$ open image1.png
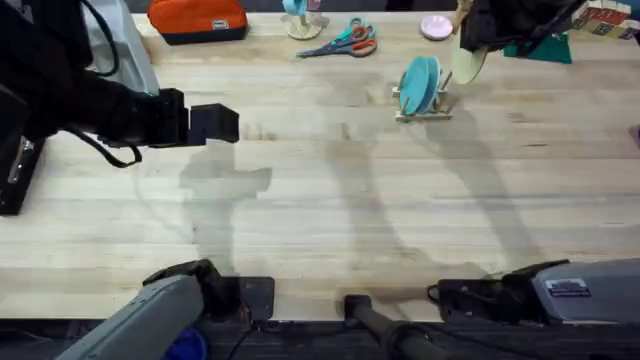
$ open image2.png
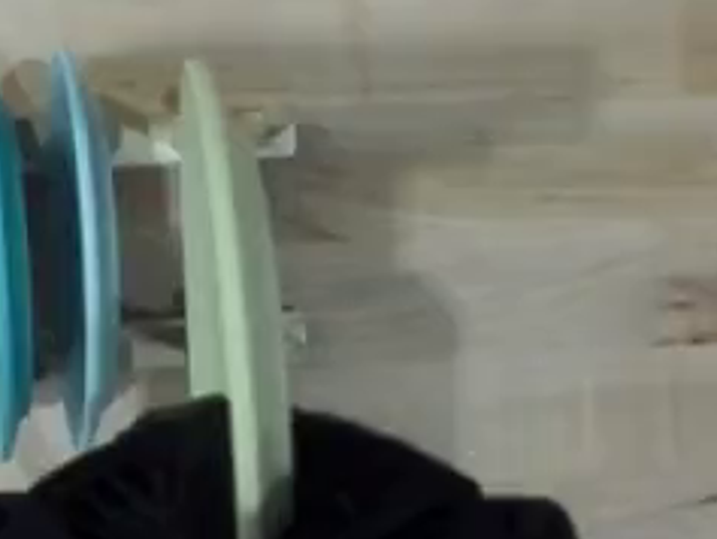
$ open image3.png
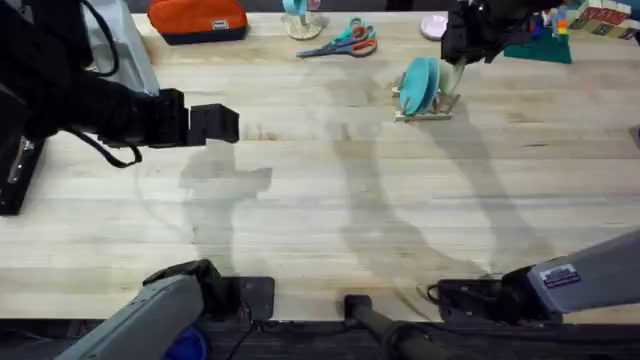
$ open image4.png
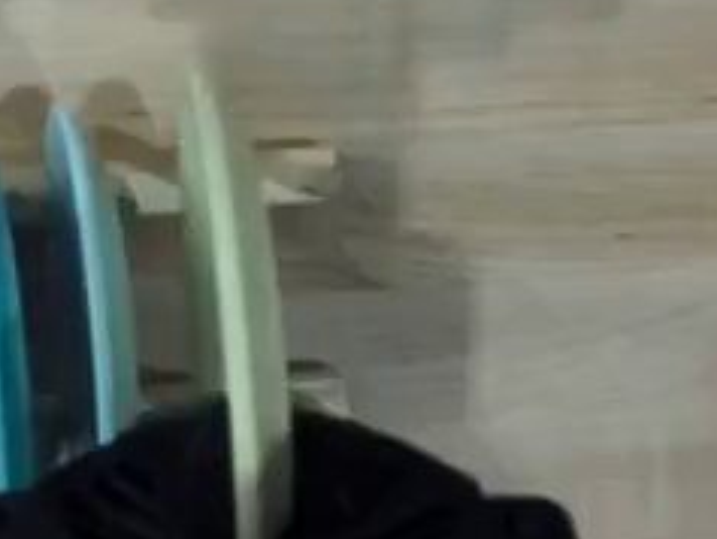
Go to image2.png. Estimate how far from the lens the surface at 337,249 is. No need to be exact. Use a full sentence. The range from the camera to the surface at 337,249 is 39 centimeters.
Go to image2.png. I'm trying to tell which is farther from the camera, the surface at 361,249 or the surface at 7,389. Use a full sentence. Of the surface at 361,249 and the surface at 7,389, the one sitting further away is the surface at 361,249.
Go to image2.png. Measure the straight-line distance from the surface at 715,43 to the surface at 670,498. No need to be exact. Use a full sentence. Taking depth into account, the surface at 715,43 and the surface at 670,498 are 17 centimeters apart.
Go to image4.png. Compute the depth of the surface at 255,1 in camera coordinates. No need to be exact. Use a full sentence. The surface at 255,1 lies at roughly 33 centimeters from the camera.
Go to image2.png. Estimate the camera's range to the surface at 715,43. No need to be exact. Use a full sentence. Relative to the camera, the surface at 715,43 sits at a depth of 42 centimeters.
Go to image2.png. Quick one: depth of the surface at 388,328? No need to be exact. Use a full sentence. The distance between the lens and the surface at 388,328 is 40 centimeters.
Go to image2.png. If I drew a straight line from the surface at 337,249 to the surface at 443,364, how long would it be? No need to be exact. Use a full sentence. A string stretched from the surface at 337,249 to the surface at 443,364 would measure 6 centimeters.
